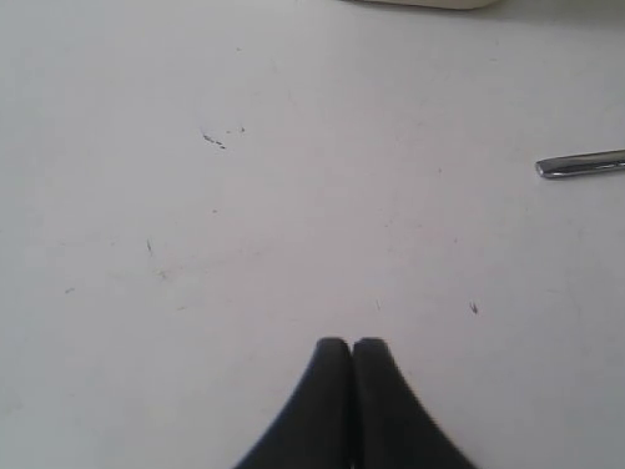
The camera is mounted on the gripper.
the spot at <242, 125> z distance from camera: 32 centimetres.
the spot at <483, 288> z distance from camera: 26 centimetres.
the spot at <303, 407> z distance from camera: 9 centimetres.
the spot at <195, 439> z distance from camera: 21 centimetres.
